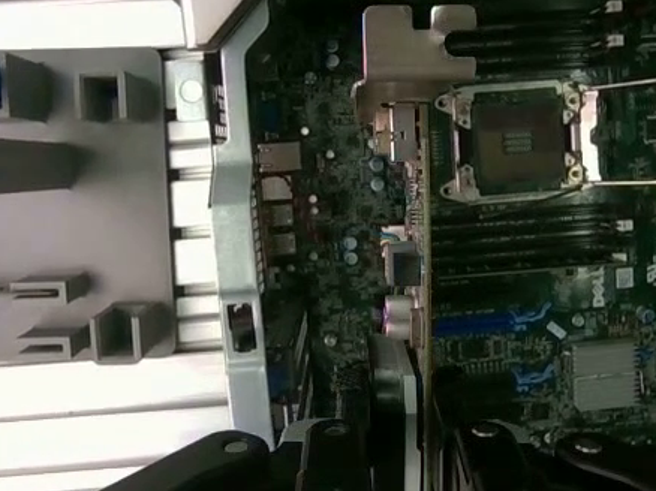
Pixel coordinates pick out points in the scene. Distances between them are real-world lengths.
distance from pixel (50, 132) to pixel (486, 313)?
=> 311 millimetres
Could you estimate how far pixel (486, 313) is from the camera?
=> 385 millimetres
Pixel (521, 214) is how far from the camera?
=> 374 millimetres
